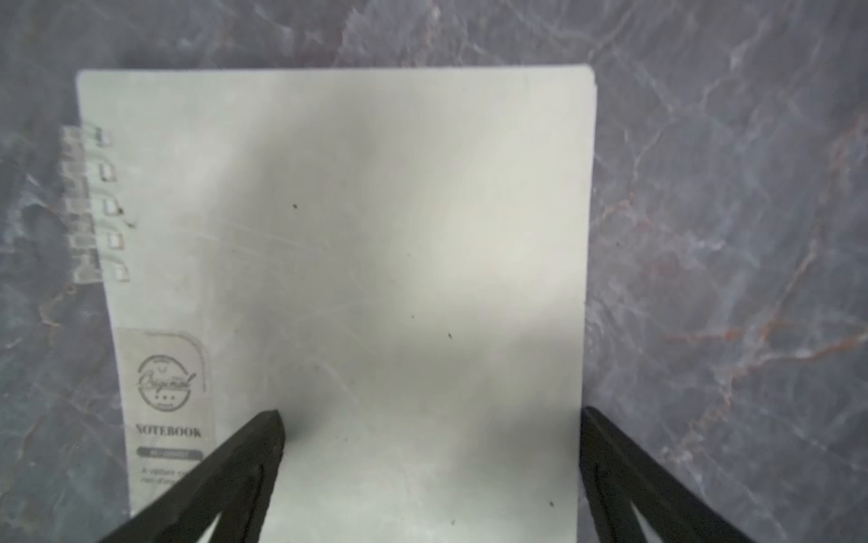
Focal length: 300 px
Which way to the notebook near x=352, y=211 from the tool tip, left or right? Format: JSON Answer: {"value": "left"}
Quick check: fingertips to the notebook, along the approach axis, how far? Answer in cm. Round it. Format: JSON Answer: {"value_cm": 3}
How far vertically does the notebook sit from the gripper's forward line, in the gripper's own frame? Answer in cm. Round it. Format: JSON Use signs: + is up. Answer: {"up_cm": 6}
